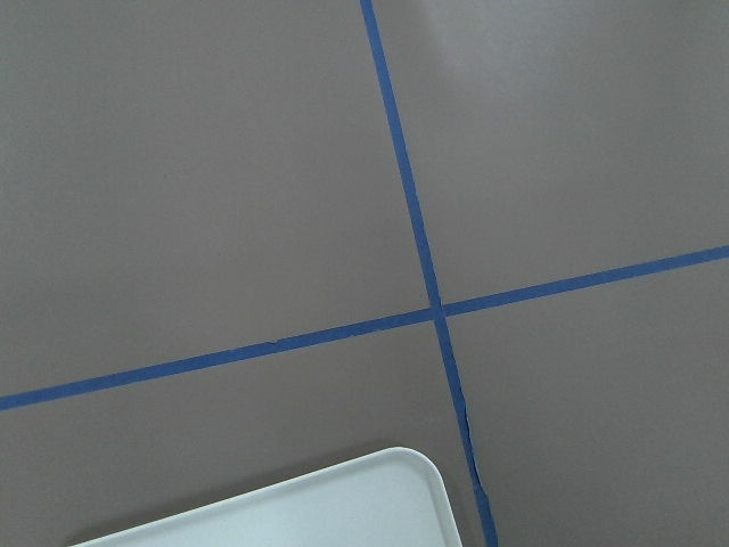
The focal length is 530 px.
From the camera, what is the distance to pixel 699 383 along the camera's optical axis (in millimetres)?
427

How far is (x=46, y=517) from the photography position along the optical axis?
391 millimetres

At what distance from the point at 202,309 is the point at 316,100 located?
0.200 metres

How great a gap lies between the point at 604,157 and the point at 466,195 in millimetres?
126

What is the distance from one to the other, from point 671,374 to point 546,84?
26.6 centimetres

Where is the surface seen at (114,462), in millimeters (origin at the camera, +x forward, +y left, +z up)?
(399, 189, -140)

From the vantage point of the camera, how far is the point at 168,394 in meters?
0.409

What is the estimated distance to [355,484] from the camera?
0.402 metres

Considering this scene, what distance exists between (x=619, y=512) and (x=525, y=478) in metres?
0.077

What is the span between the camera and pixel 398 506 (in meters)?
0.400

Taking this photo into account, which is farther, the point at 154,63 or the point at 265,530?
the point at 154,63

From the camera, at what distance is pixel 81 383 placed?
0.408 metres

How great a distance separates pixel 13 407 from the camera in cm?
40.3

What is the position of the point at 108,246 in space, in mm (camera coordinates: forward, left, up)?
(427, 207, 24)

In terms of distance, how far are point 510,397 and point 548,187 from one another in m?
0.179

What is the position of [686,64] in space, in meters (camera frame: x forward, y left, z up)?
(0.476, -0.290, 0.192)

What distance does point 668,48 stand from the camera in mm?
478

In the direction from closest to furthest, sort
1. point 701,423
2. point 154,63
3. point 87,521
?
point 87,521 < point 701,423 < point 154,63

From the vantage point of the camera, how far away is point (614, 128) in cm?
46.2

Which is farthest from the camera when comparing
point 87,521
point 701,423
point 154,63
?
point 154,63

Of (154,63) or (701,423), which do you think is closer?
(701,423)

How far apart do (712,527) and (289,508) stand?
32.8cm

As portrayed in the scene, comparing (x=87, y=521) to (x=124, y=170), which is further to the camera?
(x=124, y=170)
